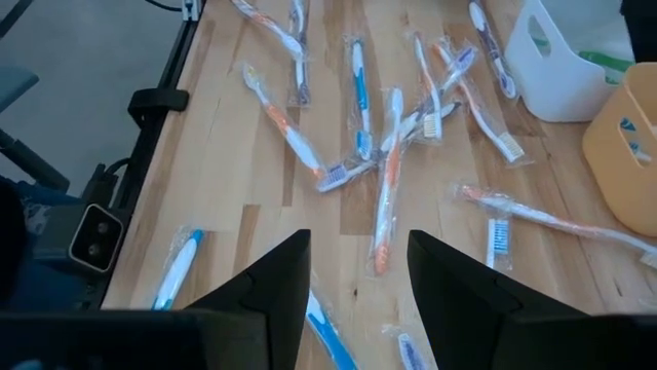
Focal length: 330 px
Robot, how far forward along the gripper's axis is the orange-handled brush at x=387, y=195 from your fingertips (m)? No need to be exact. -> I'd say 0.18 meters.
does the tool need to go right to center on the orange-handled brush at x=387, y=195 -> yes
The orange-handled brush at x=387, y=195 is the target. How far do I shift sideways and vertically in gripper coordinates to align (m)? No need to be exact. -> You'd move 0.04 meters right and 0.06 meters down.
